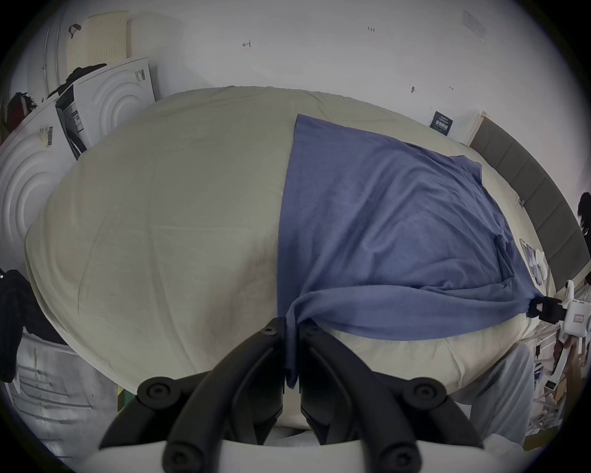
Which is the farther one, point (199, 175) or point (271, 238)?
point (199, 175)

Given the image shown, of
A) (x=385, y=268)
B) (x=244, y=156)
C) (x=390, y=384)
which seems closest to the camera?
(x=390, y=384)

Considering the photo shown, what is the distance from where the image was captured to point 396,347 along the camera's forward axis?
0.447 ft

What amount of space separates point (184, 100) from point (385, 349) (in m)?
0.983

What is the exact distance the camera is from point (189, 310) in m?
0.137

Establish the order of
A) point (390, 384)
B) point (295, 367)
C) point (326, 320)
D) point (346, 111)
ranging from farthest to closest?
point (346, 111)
point (326, 320)
point (295, 367)
point (390, 384)

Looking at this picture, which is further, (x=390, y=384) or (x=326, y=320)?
(x=326, y=320)

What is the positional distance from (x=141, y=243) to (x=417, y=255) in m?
0.331

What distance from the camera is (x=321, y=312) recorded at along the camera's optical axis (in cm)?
12.5

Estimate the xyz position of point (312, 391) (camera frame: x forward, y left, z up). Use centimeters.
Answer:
(6.9, -0.9, -7.8)

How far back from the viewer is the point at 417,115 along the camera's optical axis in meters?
0.837

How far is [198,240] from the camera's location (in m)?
0.178

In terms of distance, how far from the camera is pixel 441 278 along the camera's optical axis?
16.5 cm

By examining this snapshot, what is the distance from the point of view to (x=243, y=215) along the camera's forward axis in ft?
0.668

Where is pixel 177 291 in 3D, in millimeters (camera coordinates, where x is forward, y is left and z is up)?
(145, 113, -52)

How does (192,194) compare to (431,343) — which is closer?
(431,343)

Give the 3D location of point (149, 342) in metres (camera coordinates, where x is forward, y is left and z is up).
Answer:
(0.111, 0.134, -0.098)

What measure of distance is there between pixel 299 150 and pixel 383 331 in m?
0.288

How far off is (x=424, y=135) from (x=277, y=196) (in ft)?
2.483

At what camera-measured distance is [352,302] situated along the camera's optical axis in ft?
0.432

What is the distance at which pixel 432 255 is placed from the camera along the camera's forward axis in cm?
18.5

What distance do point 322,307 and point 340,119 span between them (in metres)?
0.509

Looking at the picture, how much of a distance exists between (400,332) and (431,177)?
0.311 metres
